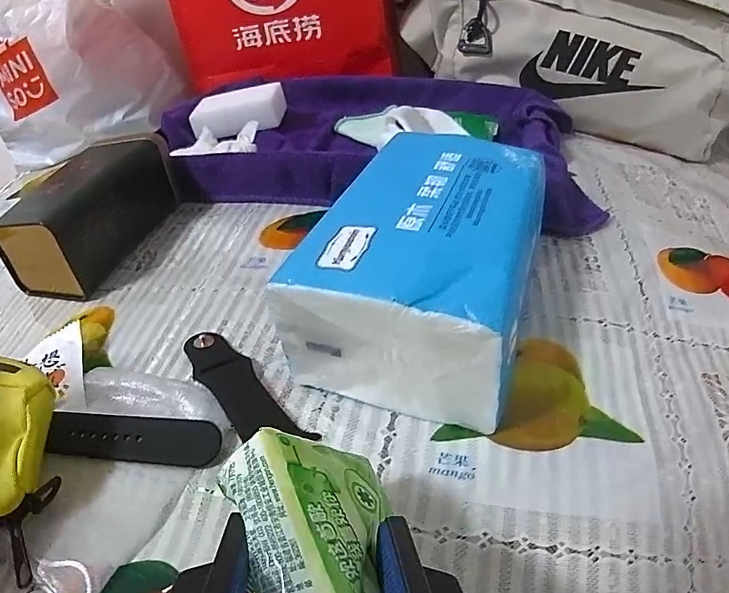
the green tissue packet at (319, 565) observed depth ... 0.090 m.
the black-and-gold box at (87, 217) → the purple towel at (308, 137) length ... 0.213 m.
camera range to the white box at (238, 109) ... 0.420 m.
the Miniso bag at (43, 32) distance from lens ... 0.390 m.
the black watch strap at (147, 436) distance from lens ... 0.185 m.
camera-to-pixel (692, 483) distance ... 0.157 m.
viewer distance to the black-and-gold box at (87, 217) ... 0.272 m.
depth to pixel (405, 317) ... 0.163 m.
